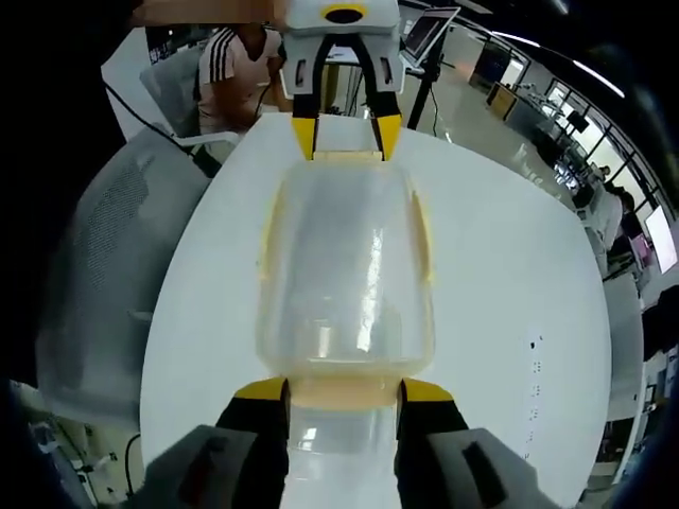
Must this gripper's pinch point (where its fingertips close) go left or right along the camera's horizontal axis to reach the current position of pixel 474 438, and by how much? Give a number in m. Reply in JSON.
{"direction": "right", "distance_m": 0.032}

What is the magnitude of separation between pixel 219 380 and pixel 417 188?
42.2cm

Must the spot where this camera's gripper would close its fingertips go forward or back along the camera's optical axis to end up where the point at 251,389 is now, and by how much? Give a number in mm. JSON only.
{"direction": "back", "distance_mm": 41}

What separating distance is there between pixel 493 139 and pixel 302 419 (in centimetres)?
347.5

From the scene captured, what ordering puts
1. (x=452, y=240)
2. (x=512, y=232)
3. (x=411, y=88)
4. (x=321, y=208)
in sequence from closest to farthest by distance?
1. (x=321, y=208)
2. (x=452, y=240)
3. (x=512, y=232)
4. (x=411, y=88)

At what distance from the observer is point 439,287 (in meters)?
0.288

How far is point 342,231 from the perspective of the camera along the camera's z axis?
0.662ft

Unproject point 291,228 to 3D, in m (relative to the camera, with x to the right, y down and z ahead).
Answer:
(-0.046, -0.038, 0.201)

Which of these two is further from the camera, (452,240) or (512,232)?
(512,232)

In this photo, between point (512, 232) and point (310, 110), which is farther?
point (512, 232)

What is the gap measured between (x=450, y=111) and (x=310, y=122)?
129.76 inches

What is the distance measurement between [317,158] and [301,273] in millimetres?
103

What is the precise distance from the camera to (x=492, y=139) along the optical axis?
6.932ft

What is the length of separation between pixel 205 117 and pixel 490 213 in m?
0.977

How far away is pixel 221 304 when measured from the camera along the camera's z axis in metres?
0.246

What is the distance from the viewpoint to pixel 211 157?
69.7cm

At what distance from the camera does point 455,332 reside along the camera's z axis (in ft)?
0.863

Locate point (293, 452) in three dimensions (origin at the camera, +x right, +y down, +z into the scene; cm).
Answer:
(-5.3, 20.5, 18.5)

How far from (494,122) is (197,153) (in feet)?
14.007

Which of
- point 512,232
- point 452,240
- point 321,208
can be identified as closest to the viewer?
point 321,208

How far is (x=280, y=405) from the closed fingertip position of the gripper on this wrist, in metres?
0.062

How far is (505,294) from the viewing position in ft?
0.973

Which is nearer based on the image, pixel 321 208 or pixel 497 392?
pixel 321 208

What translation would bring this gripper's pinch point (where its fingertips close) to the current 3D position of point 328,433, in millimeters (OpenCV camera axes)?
(-25, 127, 72)

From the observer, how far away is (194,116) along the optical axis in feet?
1.922

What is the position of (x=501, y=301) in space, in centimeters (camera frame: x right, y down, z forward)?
(26.0, 5.2, 29.0)

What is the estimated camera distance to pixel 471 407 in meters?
0.220
